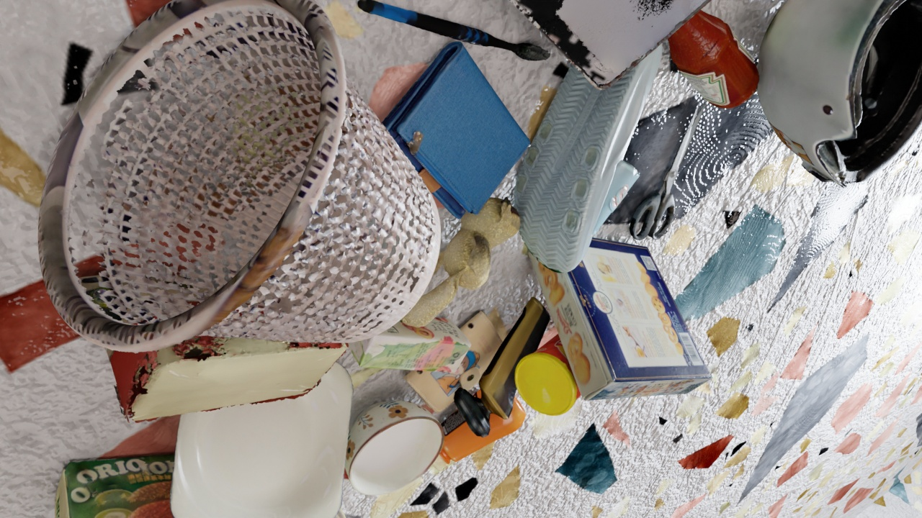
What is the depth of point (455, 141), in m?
0.561
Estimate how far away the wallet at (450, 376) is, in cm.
75.9
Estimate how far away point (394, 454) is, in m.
0.700
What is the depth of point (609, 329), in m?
0.712
